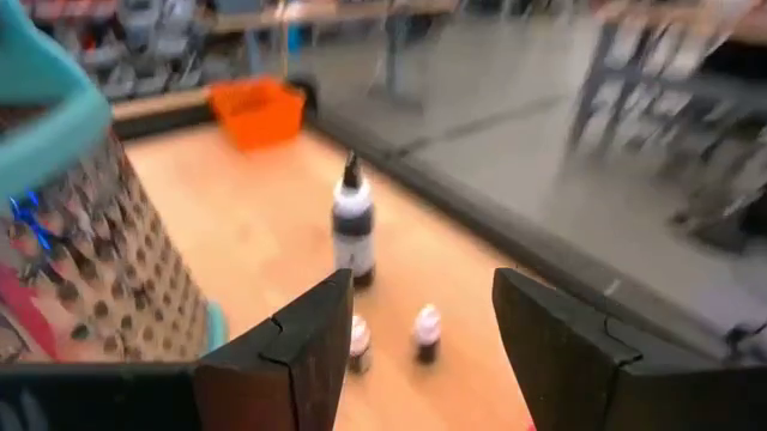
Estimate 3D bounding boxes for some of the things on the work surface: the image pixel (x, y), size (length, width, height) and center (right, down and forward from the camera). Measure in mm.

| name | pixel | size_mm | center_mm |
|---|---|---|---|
| small bottle with white cap | [428, 321] | [26, 18, 24] | [31, 86, 282] |

